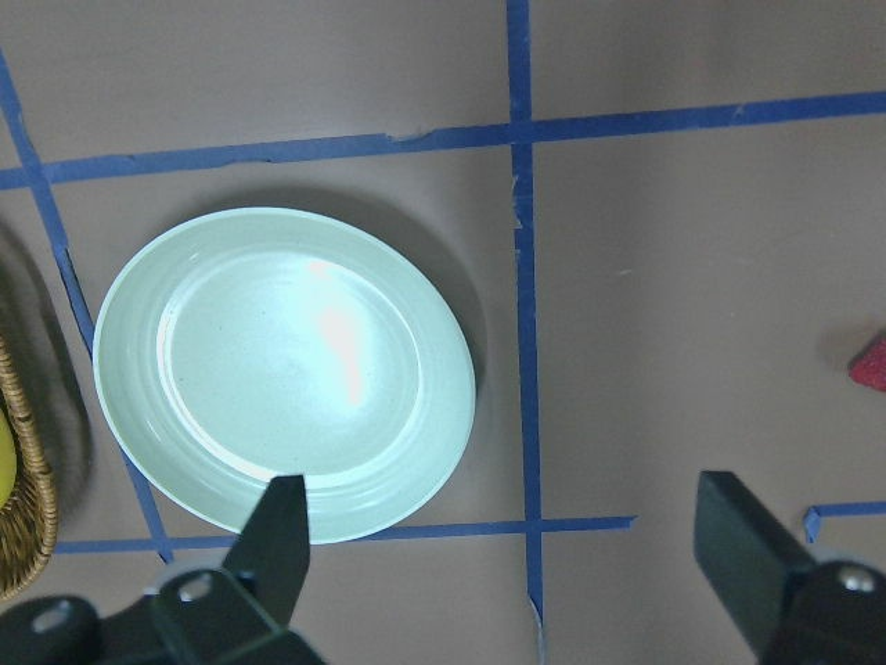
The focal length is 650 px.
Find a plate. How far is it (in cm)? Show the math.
Pixel: (272, 345)
Opposite edges: (95, 347), (474, 400)
Span in pixels = sqrt((474 - 95)**2 + (400 - 347)**2) = 383 px
True span ~ 19.5 cm
Depth = focal length * true span / span in pixels = 650 * 19.5 / 383 = 33.1 cm
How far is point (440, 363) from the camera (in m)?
0.34
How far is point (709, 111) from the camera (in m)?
0.29
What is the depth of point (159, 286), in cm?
32.4
